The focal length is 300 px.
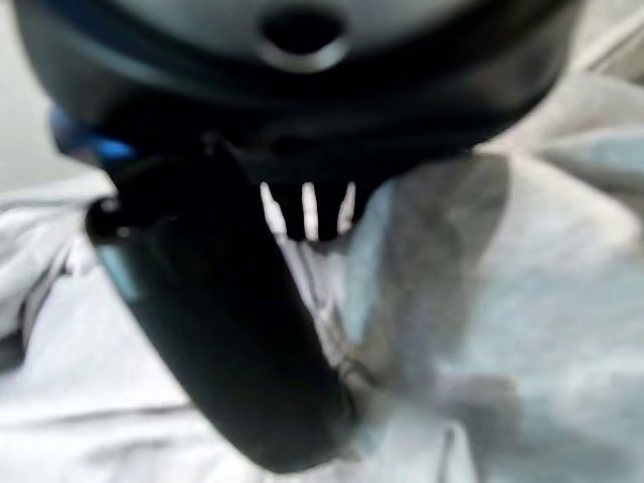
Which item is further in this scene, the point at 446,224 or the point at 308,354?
the point at 446,224

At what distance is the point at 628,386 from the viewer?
0.078 meters

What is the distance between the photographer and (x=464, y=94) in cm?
5.9

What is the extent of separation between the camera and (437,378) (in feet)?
0.320

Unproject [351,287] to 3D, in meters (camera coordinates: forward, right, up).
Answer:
(0.112, 0.011, -0.013)

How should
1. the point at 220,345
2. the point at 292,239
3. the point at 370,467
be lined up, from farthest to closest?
the point at 292,239
the point at 370,467
the point at 220,345

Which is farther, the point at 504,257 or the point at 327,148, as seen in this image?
the point at 504,257

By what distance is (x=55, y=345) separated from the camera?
164 mm

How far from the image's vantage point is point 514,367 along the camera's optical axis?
0.295 ft

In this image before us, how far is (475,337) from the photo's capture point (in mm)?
95

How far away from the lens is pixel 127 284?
52mm

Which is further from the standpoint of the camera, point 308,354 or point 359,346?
point 359,346

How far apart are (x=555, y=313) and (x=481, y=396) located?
0.033m

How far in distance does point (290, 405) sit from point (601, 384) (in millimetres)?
84

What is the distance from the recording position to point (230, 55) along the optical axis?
0.047 metres

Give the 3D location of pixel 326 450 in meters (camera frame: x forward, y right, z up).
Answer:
(0.080, 0.001, -0.052)

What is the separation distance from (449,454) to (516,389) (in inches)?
1.08

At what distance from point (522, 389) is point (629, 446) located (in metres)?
0.026

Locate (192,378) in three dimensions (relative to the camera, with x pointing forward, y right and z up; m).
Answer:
(0.062, -0.026, -0.026)

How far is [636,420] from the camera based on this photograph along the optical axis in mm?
76

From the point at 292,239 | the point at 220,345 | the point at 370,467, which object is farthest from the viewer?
the point at 292,239

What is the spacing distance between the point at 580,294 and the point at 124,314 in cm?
19.6

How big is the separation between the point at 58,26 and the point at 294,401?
0.257ft
